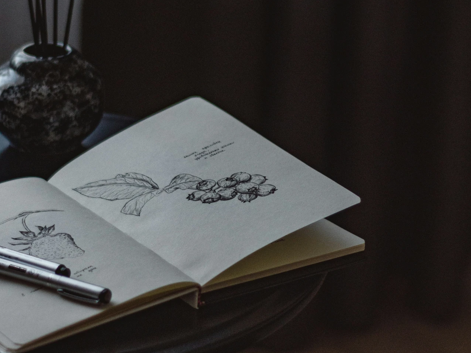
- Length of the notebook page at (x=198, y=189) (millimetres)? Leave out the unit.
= 226
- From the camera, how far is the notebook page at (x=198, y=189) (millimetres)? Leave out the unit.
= 965
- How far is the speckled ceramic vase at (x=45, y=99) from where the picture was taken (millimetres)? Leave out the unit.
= 1081
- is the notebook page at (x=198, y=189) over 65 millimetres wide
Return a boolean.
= True
